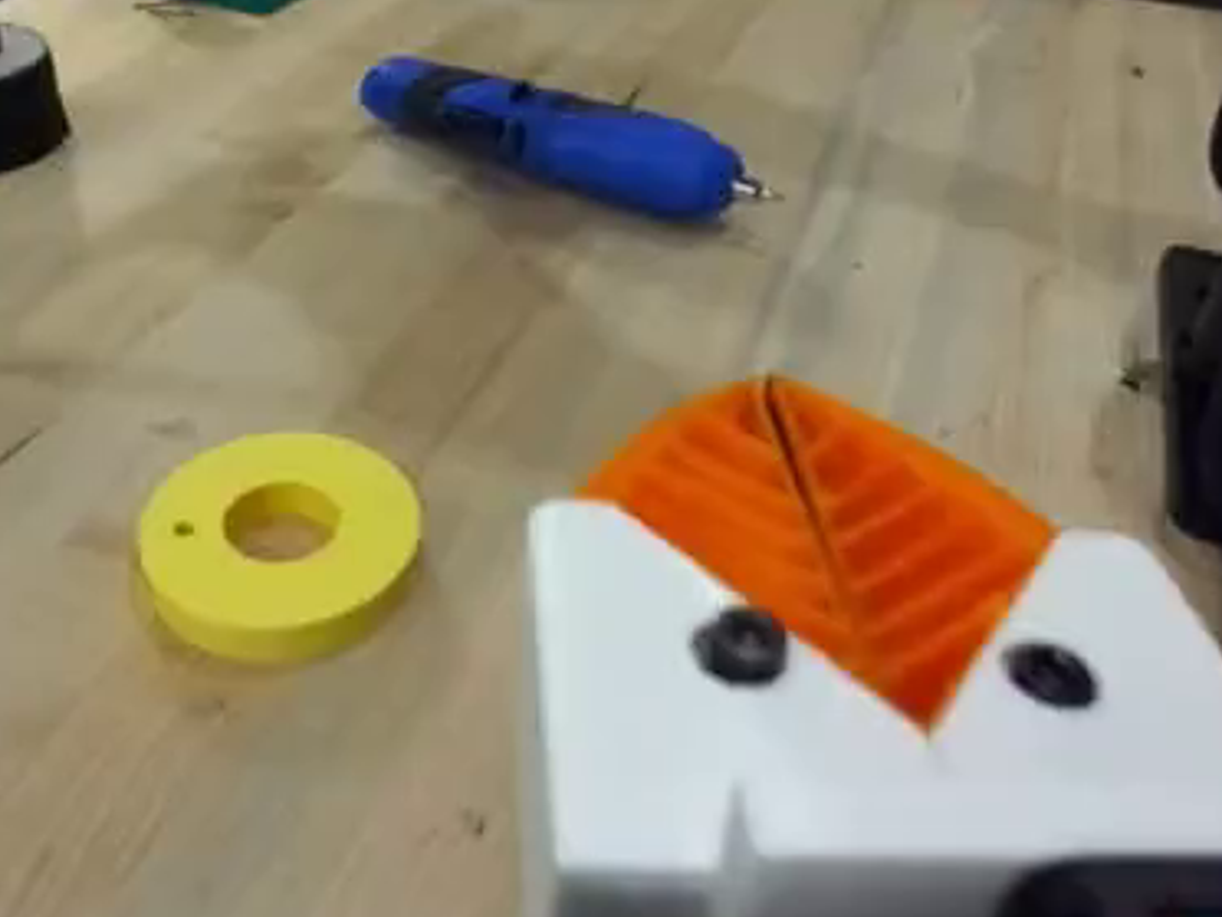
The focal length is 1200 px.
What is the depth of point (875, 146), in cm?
64.5
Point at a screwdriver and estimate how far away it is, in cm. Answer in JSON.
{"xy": [625, 156], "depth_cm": 55.5}
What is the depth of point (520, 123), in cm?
58.0
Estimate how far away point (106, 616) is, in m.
0.37
